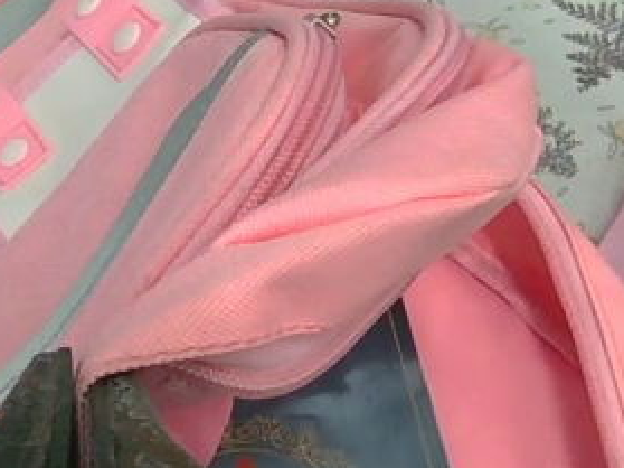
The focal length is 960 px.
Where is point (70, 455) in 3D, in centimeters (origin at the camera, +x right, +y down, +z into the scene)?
(-2.6, 2.4, 9.9)

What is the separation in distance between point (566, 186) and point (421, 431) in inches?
6.54

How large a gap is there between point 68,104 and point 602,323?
0.199 meters

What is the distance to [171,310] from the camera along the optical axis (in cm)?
13.7

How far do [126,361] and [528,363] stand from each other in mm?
266

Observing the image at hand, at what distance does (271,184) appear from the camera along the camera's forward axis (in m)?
0.178

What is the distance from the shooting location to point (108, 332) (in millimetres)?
135

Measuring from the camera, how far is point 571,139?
46.5 centimetres

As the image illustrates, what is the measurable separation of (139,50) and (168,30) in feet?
0.041

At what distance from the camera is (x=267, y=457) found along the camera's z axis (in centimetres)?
33.2

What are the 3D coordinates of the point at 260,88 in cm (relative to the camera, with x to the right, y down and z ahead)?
(-1.1, -2.8, 18.8)

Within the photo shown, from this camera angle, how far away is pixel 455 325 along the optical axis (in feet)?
1.245

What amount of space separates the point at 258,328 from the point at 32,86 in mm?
245

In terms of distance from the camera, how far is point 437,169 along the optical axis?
16.8cm

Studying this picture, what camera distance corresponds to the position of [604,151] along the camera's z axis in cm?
46.1

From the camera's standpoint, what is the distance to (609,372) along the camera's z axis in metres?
0.340

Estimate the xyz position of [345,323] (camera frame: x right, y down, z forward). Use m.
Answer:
(0.005, 0.015, 0.162)
